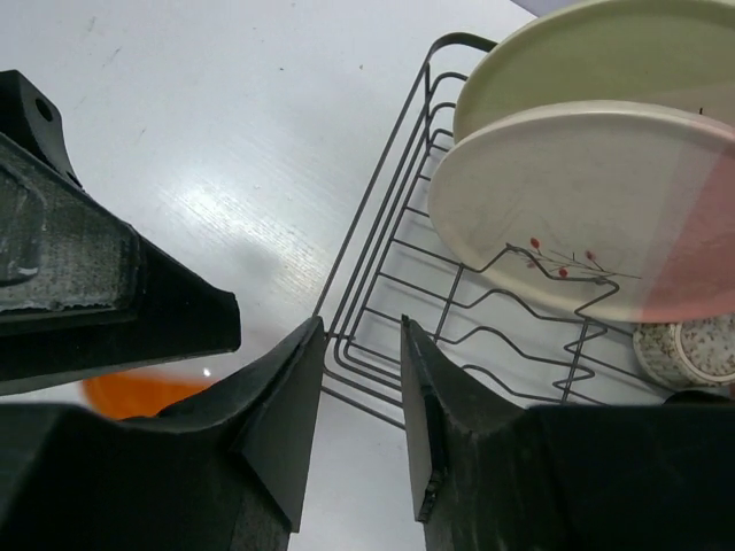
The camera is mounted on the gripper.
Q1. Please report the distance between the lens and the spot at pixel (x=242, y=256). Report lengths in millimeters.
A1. 382

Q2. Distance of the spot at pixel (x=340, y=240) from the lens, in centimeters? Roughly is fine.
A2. 39

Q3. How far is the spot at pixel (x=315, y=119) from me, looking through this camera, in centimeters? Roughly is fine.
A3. 41

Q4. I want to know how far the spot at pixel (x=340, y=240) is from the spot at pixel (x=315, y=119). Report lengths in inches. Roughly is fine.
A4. 5

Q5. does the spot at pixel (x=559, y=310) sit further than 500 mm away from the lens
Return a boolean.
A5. false

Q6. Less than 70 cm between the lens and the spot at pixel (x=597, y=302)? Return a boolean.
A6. true

